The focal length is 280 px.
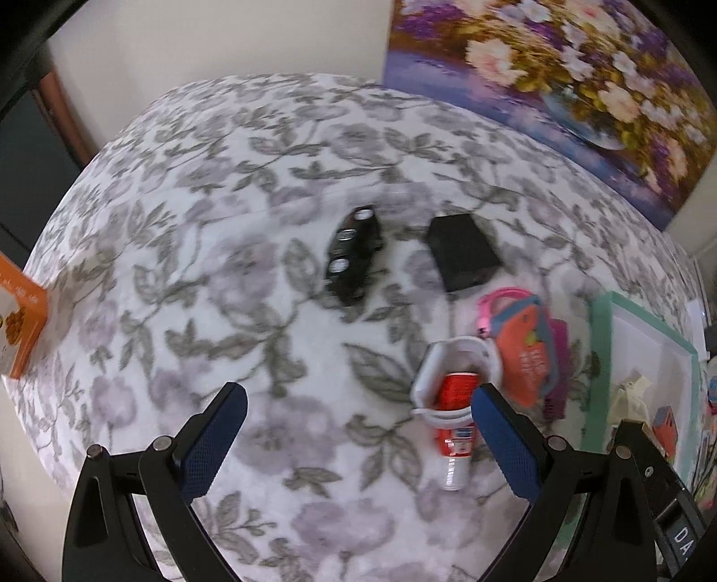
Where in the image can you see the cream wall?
(223, 40)

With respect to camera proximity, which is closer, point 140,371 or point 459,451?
point 459,451

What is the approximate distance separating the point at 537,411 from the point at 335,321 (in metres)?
0.168

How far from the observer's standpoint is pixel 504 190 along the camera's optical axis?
9.23 inches

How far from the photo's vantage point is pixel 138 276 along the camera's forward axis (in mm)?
193

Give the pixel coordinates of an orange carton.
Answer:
(19, 331)

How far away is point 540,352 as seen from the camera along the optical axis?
5.65 inches

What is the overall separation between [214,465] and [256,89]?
1.594 ft

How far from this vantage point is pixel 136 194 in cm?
23.2

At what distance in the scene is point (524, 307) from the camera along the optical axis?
0.459 ft

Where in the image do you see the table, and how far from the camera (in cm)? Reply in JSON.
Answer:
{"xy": [223, 278], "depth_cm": 19.4}

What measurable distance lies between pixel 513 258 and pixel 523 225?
45 millimetres

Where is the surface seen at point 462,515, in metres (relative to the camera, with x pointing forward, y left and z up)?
(0.139, -0.072, -0.143)

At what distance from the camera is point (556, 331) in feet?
0.588

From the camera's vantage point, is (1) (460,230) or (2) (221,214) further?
(2) (221,214)

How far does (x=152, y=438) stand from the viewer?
147 mm

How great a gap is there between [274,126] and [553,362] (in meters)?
0.366

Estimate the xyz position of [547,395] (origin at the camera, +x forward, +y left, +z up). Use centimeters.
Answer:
(16.5, -14.5, -6.7)

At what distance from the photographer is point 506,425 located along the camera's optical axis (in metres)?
0.079

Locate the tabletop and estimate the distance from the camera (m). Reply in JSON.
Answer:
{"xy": [215, 188], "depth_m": 0.229}

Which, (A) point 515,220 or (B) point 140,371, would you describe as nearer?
(B) point 140,371
